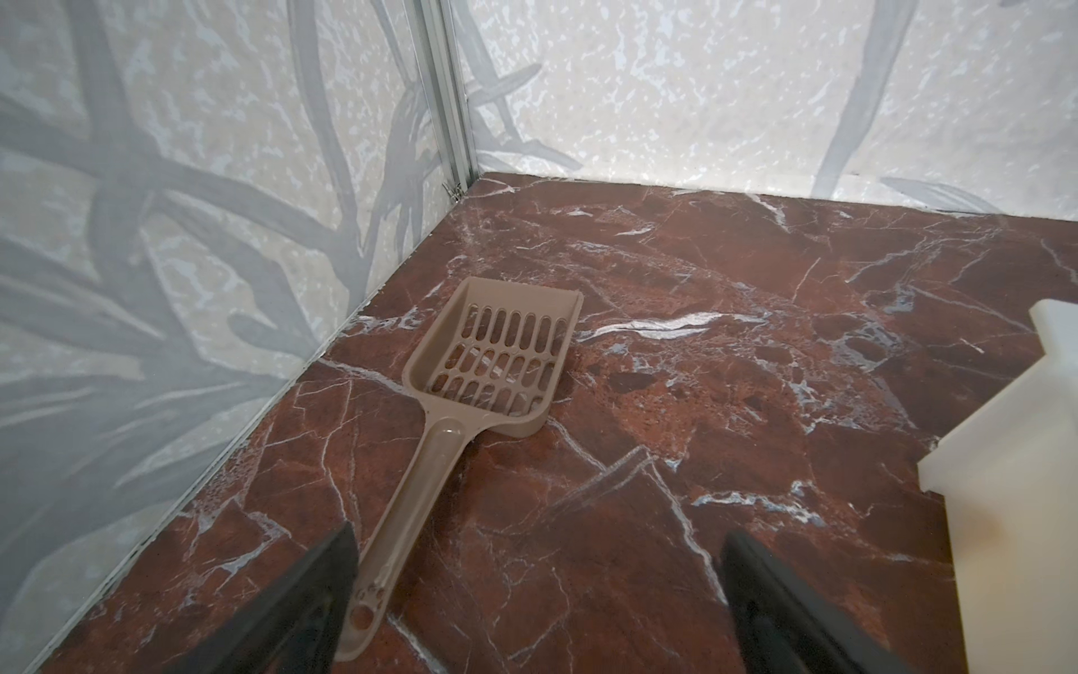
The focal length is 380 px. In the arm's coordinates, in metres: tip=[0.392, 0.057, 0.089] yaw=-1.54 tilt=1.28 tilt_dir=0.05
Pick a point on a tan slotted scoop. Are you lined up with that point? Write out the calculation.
Tan slotted scoop: at (496, 361)
Where the gripper would land if it went straight down: (552, 626)
Offset right in the picture: about -0.031 m
Offset up in the picture: about 0.130 m
Picture right, in the arm's axes = (cos(yaw), sin(yaw)) = (cos(-1.54), sin(-1.54)) = (0.031, -1.000)
Picture up, in the arm's axes = (-sin(yaw), cos(yaw)) = (1.000, 0.031)
Move = offset right * picture right + offset up * picture up = -0.031 * (0.031, -1.000) + 0.130 * (1.000, 0.031) = (0.129, 0.035) m
Goal = tip + move = (0.392, 0.057) + (0.129, 0.035) = (0.521, 0.092) m
Length of the move = sqrt(0.129^2 + 0.035^2) = 0.134 m
Lined up (within 0.02 m)? 0.134 >= 0.02, so no
